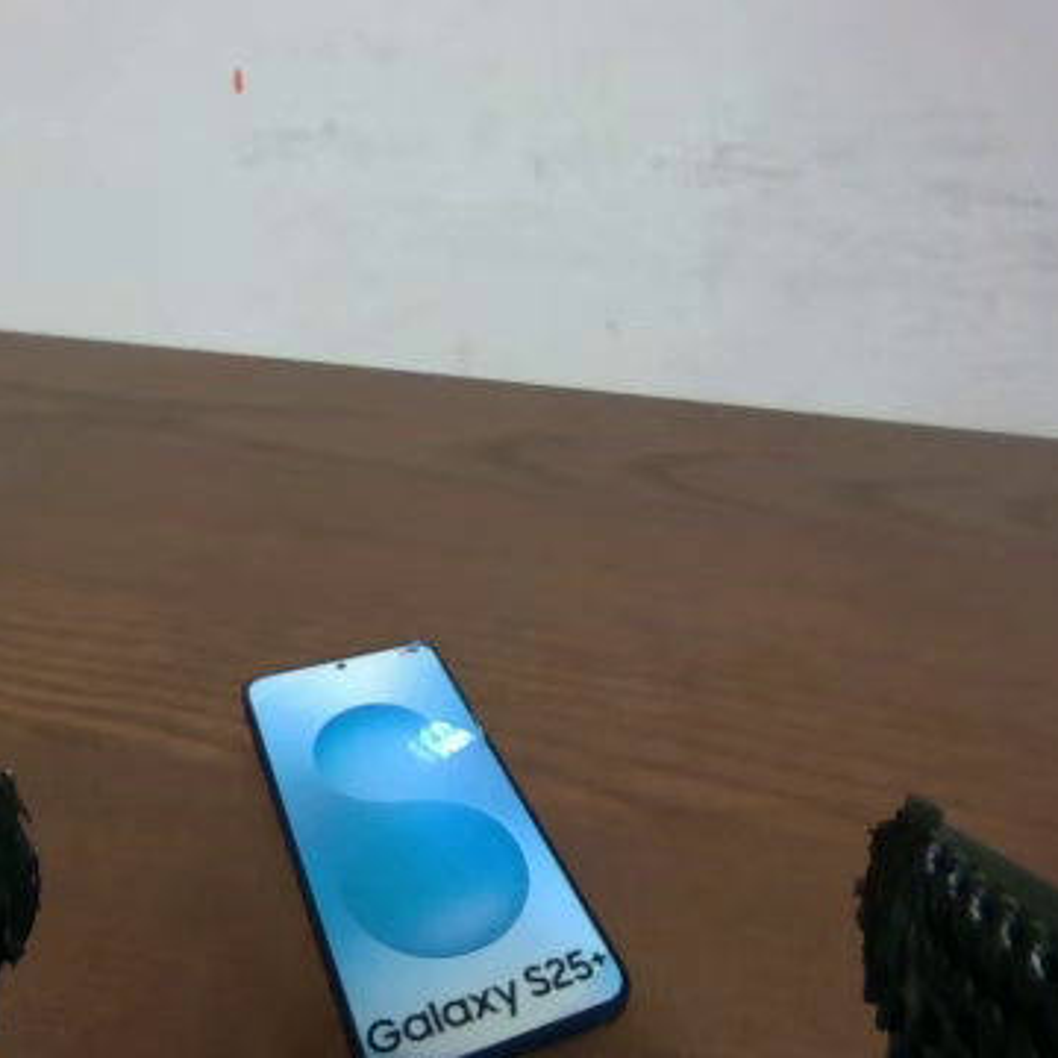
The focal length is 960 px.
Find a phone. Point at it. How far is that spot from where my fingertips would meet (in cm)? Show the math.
Where the fingertips would meet: pixel (438, 868), depth ≈ 9.5 cm
Phone: pixel (471, 956), depth ≈ 25.8 cm
Ahead = object depth − fingertip depth = 25.8 − 9.5 = 16.3 cm
Right of the fingertips ≈ 0.7 cm
Down from the fingertips ≈ 8.2 cm
Distance = √(ahead² + right² + down²) = √(16.3² + 0.7² + 8.2²) = 18.3 cm
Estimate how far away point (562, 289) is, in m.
0.575
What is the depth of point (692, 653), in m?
0.387
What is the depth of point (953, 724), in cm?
36.0
